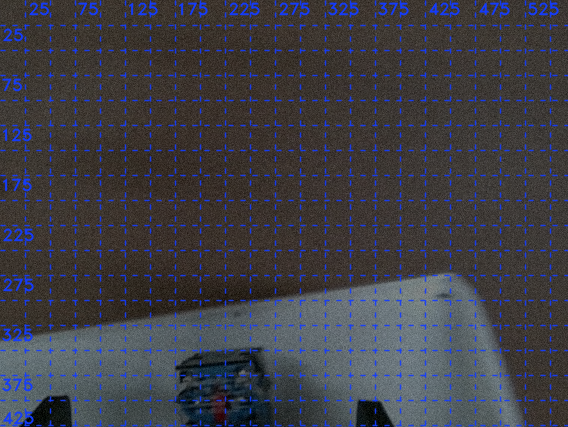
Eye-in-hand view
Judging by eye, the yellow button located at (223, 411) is 192mm from the camera.
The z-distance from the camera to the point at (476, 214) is 413mm.
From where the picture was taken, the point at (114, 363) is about 228mm away.
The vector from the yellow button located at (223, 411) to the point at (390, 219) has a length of 267mm.
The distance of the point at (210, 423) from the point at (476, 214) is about 303mm.
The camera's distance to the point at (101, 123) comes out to 450mm.
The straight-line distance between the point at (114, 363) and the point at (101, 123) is 287mm.
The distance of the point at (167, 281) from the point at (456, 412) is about 293mm.
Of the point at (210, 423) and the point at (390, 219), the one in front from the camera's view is the point at (210, 423).
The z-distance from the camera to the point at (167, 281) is 443mm.
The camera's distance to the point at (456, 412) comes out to 219mm.
